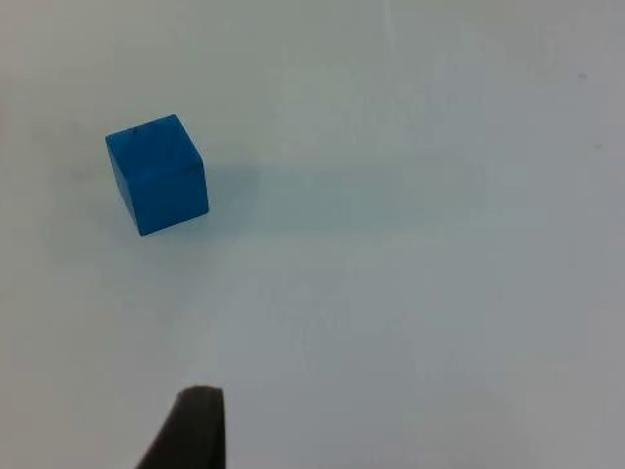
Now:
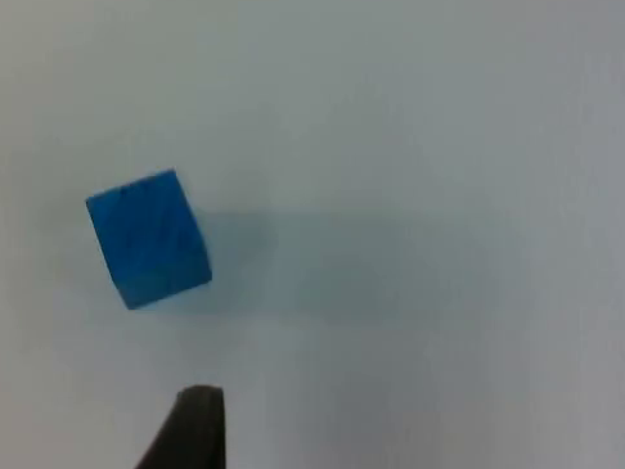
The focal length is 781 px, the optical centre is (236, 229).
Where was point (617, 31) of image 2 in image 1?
[520, 39]
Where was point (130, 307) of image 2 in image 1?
[141, 233]
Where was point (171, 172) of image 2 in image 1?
[174, 116]
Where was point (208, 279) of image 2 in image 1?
[206, 211]
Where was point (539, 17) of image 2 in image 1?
[457, 33]
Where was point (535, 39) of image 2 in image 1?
[456, 47]
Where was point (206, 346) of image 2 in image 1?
[206, 257]
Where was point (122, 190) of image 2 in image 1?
[134, 130]
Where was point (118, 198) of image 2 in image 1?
[132, 135]
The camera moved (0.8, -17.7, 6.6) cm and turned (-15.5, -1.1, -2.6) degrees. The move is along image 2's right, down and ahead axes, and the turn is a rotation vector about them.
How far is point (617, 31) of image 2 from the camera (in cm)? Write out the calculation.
Match in image 1: (520, 39)
Lens distortion: small
With the camera's turn undone = (520, 39) rotated by (15.5, 1.1, 2.6) degrees = (584, -194)
Parallax in y = -194 - 31 = -225 px
Pixels from centre = -194 - 229 = -423 px
Depth = (focal length * move down - pixels from centre * move ahead) / parallax = (781 * (-17.7) - (-423) * 6.6) / (-225) = (-13823.7 - (-2791.8)) / (-225) = -11031.9 / (-225) = 49.0 cm
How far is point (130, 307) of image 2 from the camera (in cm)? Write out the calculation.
Match in image 1: (141, 233)
Lens distortion: small
With the camera's turn undone = (141, 233) rotated by (15.5, 1.1, 2.6) degrees = (158, 13)
Parallax in y = 13 - 307 = -294 px
Pixels from centre = 13 - 229 = -216 px
Depth = (focal length * move down - pixels from centre * move ahead) / parallax = (781 * (-17.7) - (-216) * 6.6) / (-294) = (-13823.7 - (-1425.6)) / (-294) = -12398.1 / (-294) = 42.2 cm
